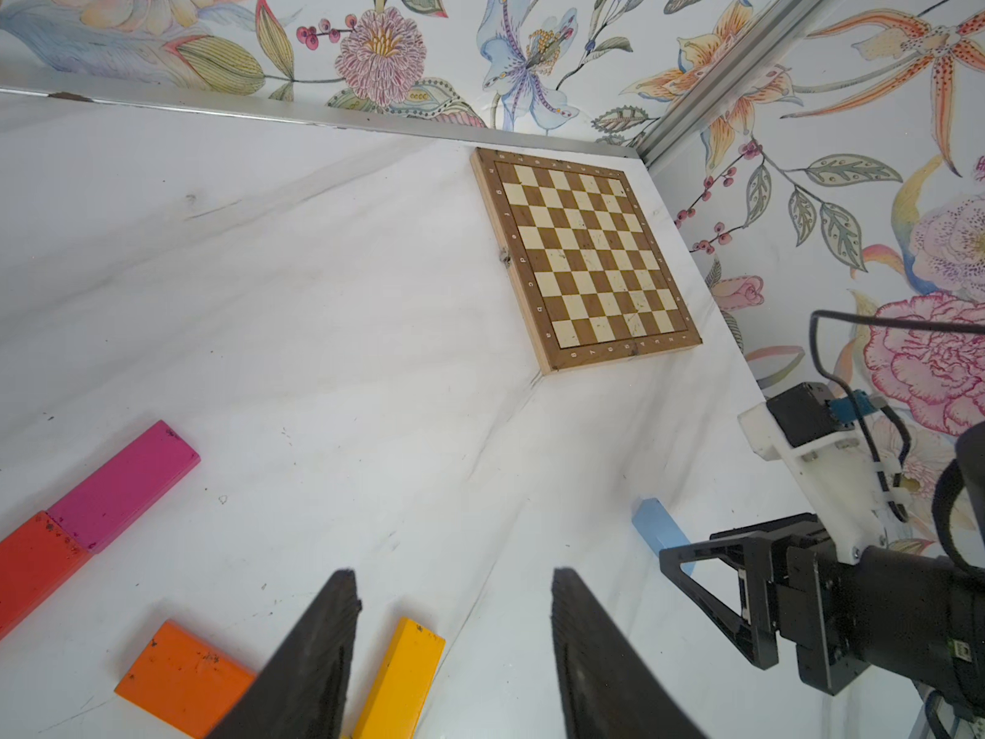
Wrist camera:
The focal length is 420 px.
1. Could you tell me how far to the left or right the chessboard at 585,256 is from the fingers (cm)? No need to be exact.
right by 14
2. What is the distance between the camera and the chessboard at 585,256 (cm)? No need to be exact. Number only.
45
